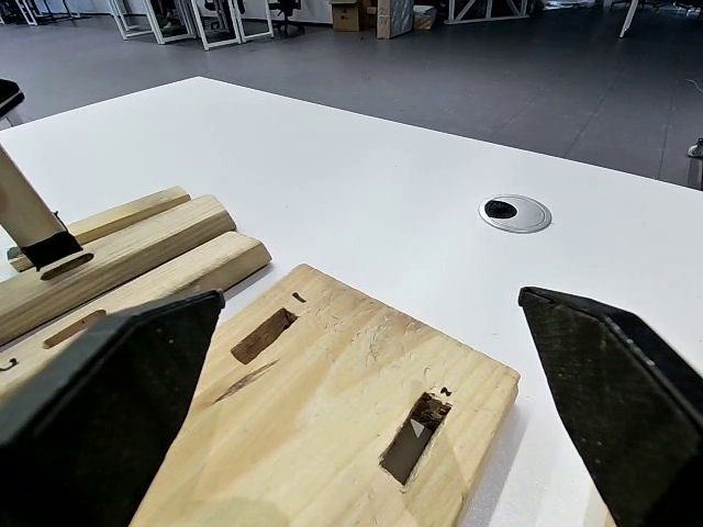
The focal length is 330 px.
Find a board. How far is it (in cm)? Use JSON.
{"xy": [319, 373], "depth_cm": 15.1}
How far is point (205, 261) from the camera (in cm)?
22.3
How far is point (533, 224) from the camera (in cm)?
27.2
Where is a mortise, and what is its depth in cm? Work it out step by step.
Location: (265, 335)
Opposite edges: (237, 358), (291, 313)
Apparent size = sqrt((291 - 237)**2 + (358 - 313)**2) = 70 px
True size ~ 3.5 cm
Distance from the camera = focal length * true size / apparent size = 330 * 3.5 / 70 = 16.5 cm
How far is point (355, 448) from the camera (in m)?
0.13
